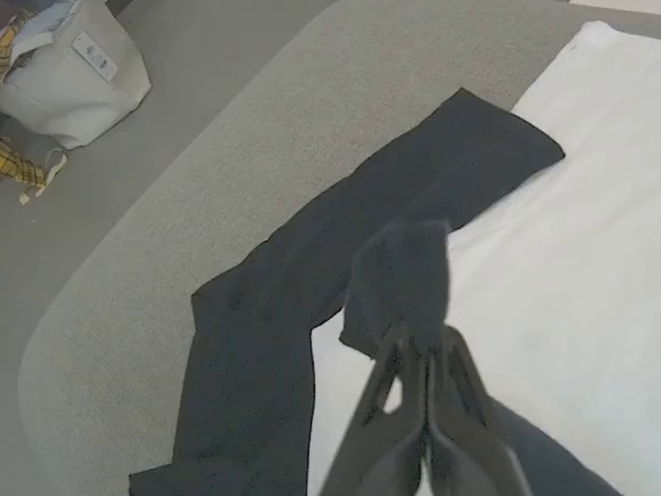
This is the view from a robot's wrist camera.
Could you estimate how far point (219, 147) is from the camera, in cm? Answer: About 49 cm.
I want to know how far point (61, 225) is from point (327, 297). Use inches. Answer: The distance is about 50 in.
